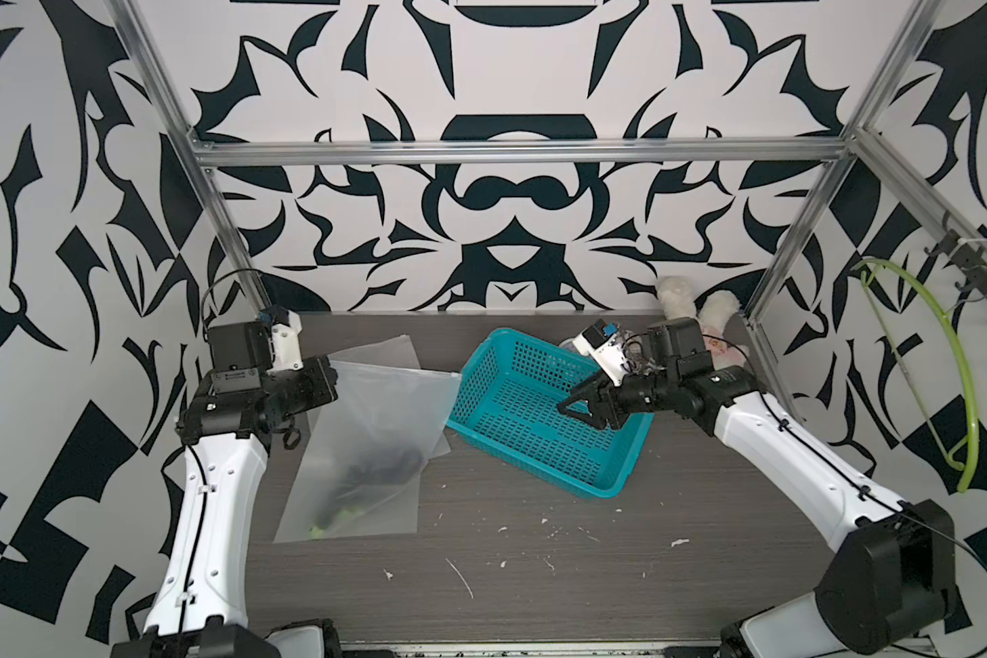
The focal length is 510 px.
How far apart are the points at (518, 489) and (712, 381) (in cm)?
44.9
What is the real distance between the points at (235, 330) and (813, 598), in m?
0.664
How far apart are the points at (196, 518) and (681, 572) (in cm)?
74.7
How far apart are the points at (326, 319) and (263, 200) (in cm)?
31.0
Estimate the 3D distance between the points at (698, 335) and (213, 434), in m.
0.564
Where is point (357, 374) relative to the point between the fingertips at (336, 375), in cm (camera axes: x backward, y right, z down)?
-1.6, 2.8, -0.1
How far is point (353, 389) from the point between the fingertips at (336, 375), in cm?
4.8
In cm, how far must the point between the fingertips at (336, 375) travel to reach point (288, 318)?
11.9
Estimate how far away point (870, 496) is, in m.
0.463
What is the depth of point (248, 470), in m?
0.495
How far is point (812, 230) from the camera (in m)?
1.057
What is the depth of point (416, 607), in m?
0.819
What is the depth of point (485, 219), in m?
1.070
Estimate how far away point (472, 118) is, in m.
0.901
